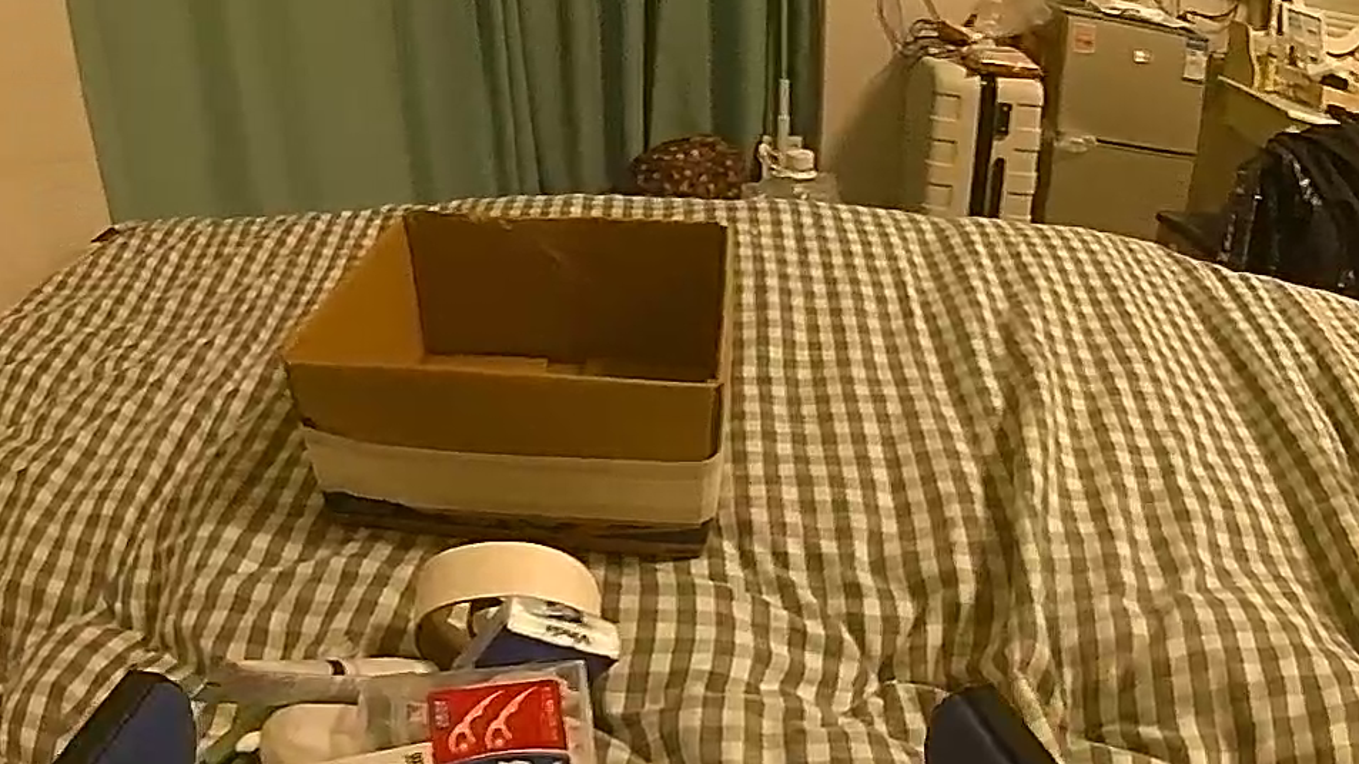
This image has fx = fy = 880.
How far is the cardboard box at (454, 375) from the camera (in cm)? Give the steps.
True size ≈ 21.6 cm
Edges: (286, 369), (728, 385)
Size in pixels = √((728 − 286)² + (385 − 369)²) = 442 px
Depth = focal length × true size ÷ size in pixels = 880 × 21.6 ÷ 442 = 43.0 cm
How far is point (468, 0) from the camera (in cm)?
215.3
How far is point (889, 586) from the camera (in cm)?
43.3
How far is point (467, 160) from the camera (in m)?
2.22
